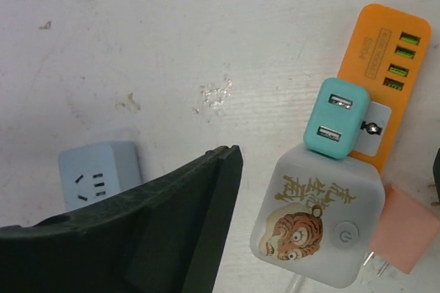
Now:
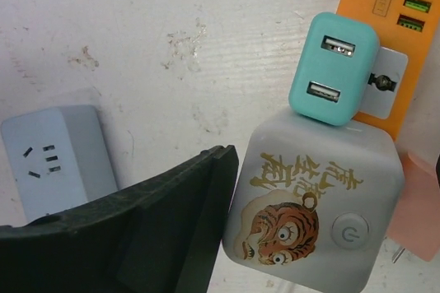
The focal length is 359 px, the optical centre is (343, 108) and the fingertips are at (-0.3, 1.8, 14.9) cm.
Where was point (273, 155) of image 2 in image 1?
[292, 177]
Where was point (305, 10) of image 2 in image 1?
[311, 70]
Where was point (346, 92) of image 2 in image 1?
[345, 134]
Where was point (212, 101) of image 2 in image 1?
[233, 140]
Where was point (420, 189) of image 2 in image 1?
[400, 212]
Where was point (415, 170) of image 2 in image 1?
[396, 197]
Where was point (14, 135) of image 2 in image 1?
[69, 164]
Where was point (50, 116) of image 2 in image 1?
[101, 149]
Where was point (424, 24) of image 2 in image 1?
[404, 85]
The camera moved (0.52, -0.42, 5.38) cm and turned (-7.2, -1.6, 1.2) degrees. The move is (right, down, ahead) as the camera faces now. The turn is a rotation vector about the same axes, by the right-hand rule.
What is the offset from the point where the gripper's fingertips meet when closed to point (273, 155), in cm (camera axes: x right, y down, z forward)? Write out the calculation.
In image 1: (292, 177)
Lens distortion: small
Corrected for the turn = (292, 177) rotated by (7.2, 1.6, -1.2) degrees = (304, 132)
Shift in x = 304 − 273 = 31 px
Pixels from centre = 304 − 343 = -39 px
Depth = (focal length × move right − pixels from centre × move ahead) / shift = (359 × 0.52 − (-39) × 5.38) / 31 = (186.68 − (-209.82)) / 31 = 396.5 / 31 = 12.8 cm
Right of the camera = (x − centre x) × depth / focal length = (273 − 343) × 12.8 / 359 = -2.5 cm
Down from the camera = (y − centre y) × depth / focal length = (155 − 108) × 12.8 / 359 = 1.7 cm
From the fingertips = (right, down, depth) − fingertips = (-2.5, 1.7, 12.8) − (-0.3, 1.8, 14.9) = (-2.2, -0.1, -2.1) cm
Is that point where the fingertips would close? maybe
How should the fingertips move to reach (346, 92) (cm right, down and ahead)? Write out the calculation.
In image 1: (345, 134)
Lens distortion: small
Corrected for the turn = (345, 134) rotated by (7.2, 1.6, -1.2) degrees = (355, 89)
Shift in x = 355 − 346 = 9 px, too small to triangulate
Estimated depth ≈ 13.4 cm
Right of the camera = (x − centre x) × depth / focal length = (346 − 343) × 13.4 / 359 = 0.1 cm
Down from the camera = (y − centre y) × depth / focal length = (92 − 108) × 13.4 / 359 = -0.6 cm
From the fingertips = (right, down, depth) − fingertips = (0.1, -0.6, 13.4) − (-0.3, 1.8, 14.9) = (0.4, -2.4, -1.5) cm
Is that point where the fingertips would close? no
